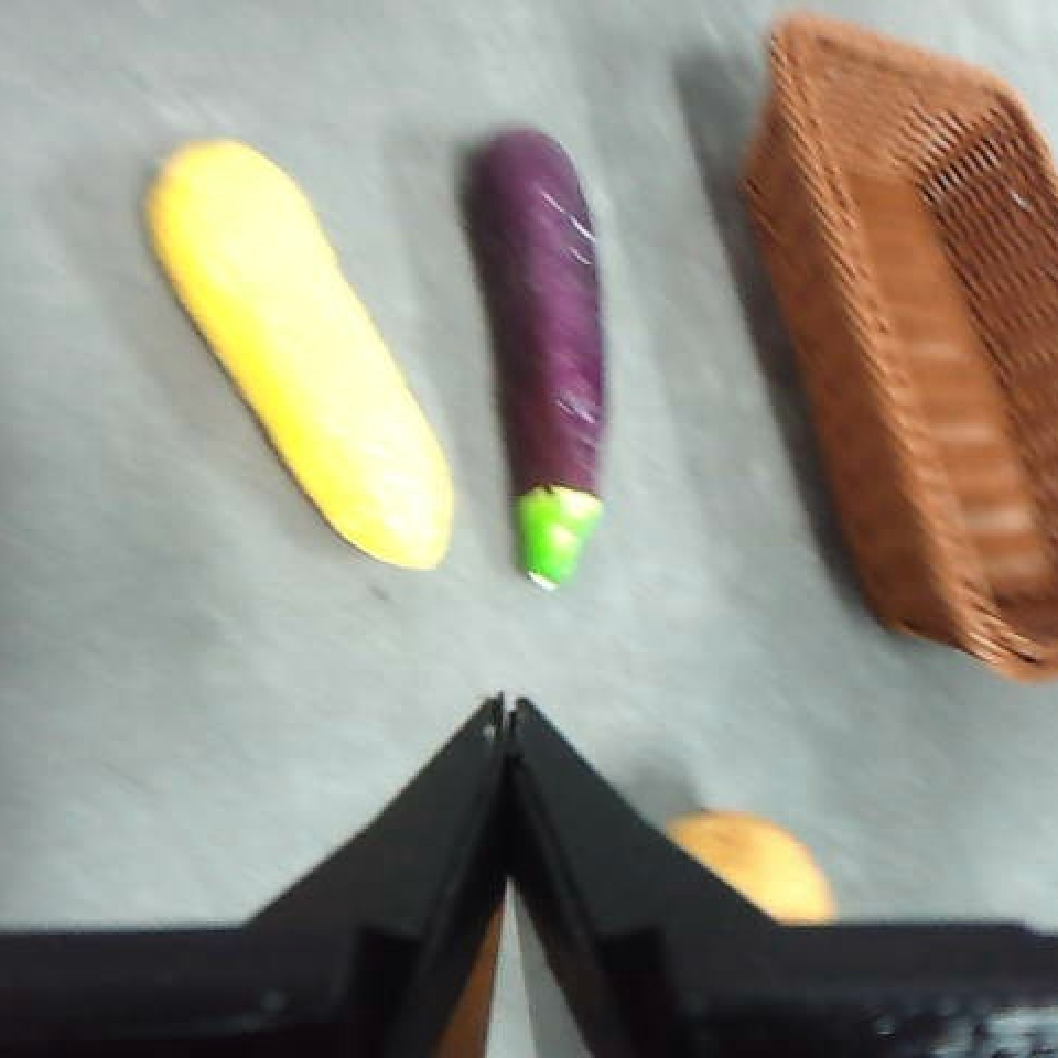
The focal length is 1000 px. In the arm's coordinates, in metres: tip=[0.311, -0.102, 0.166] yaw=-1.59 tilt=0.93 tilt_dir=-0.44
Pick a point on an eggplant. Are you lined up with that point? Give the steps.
Eggplant: at (530, 225)
Where the gripper would land if lowered vertically: (212, 877)
Error right in the image: about 0.070 m
Error up in the image: about 0.211 m
Image right, in the arm's axes = (cos(yaw), sin(yaw)) = (cos(-1.59), sin(-1.59)) = (-0.019, -1.000)
Image up, in the arm's axes = (-sin(yaw), cos(yaw)) = (1.000, -0.019)
Move = error right * image right + error up * image up = 0.070 * (-0.019, -1.000) + 0.211 * (1.000, -0.019) = (0.210, -0.074) m
New position = tip + move = (0.311, -0.102) + (0.210, -0.074) = (0.521, -0.176) m
Distance to move = sqrt(0.210^2 + (-0.074)^2) = 0.223 m
Lined up (within 0.02 m)? 0.223 >= 0.02, so no
